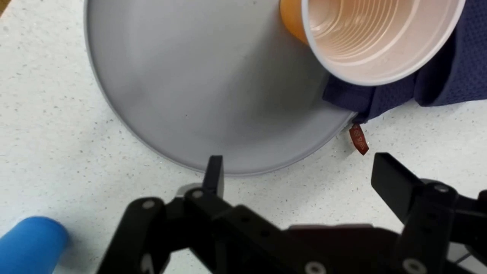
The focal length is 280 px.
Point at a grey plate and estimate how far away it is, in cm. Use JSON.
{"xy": [171, 83], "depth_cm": 27.1}
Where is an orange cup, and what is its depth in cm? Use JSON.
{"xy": [362, 34], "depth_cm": 21.8}
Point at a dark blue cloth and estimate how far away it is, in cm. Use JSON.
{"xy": [456, 68], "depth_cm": 23.1}
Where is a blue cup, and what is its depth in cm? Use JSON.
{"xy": [32, 243], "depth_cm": 28.9}
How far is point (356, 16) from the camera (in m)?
0.231
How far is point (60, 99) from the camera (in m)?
0.270
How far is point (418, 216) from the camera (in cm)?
8.8
